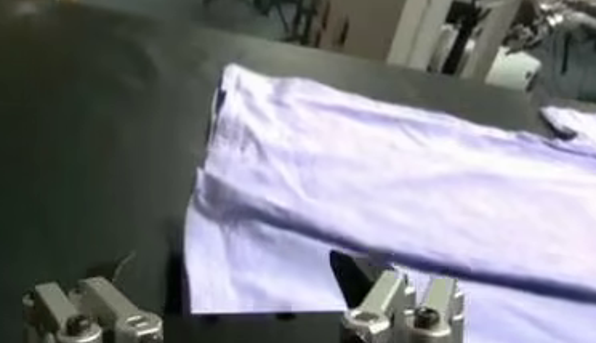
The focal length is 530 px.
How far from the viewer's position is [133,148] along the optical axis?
34.0 centimetres

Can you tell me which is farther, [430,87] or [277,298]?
[430,87]

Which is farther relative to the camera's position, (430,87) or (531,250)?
(430,87)

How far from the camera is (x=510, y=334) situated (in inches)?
11.35

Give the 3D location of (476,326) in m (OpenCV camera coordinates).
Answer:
(0.088, 0.077, 0.285)

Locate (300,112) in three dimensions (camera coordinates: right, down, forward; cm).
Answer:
(0.1, -4.9, 43.9)

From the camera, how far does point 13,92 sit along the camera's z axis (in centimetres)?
35.4

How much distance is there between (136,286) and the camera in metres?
0.249

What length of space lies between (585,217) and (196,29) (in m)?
0.386

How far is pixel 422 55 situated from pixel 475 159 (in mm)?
967

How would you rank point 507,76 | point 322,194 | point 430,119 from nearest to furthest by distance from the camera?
point 322,194 → point 430,119 → point 507,76

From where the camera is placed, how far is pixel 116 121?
36.2 centimetres

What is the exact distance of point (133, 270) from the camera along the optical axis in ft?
0.838

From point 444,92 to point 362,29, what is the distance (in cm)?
102.1

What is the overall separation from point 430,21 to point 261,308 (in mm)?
1197

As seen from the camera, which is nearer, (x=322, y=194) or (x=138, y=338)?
(x=138, y=338)

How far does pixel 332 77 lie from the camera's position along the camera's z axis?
532mm

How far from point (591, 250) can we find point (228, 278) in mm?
259

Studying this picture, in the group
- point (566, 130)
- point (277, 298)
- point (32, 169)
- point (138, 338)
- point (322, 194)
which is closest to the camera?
point (138, 338)

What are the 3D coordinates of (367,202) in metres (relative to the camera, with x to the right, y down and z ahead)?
(0.045, 0.020, 0.363)

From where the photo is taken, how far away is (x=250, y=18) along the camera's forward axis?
3266 millimetres

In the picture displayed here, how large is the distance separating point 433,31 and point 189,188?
3.764 ft

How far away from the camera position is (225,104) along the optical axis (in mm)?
414
